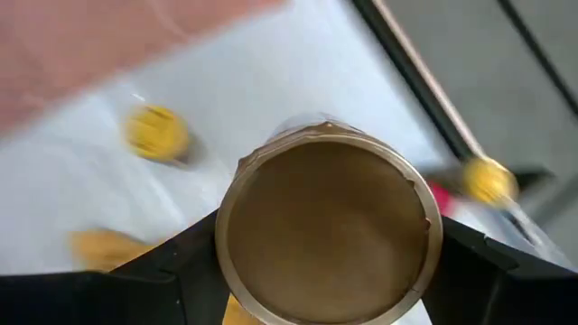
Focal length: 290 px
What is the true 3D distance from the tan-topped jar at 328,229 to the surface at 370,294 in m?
0.022
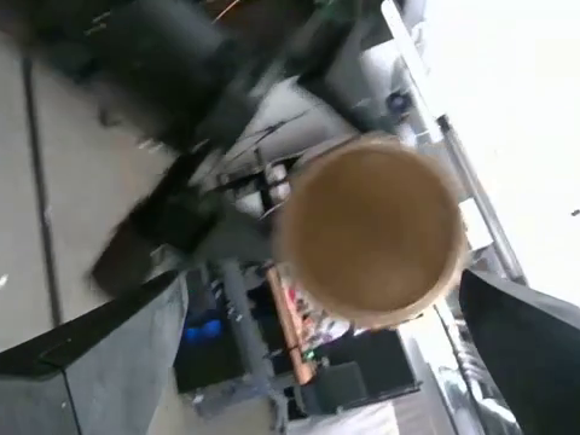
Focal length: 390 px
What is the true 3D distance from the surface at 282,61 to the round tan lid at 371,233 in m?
0.084
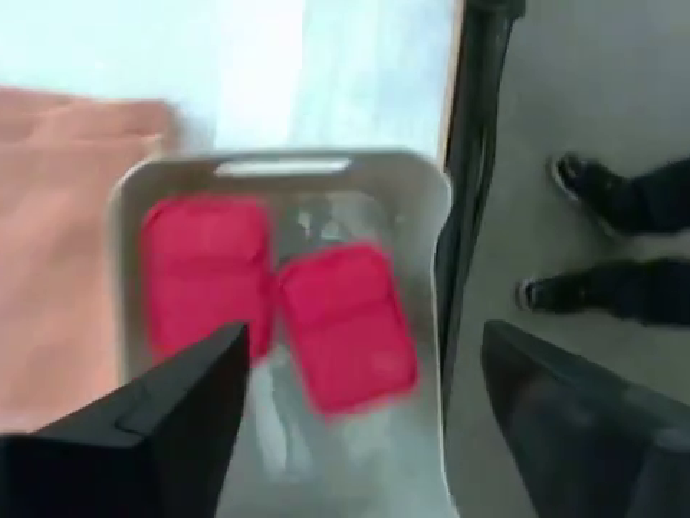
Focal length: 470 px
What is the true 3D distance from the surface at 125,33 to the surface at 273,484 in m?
0.256
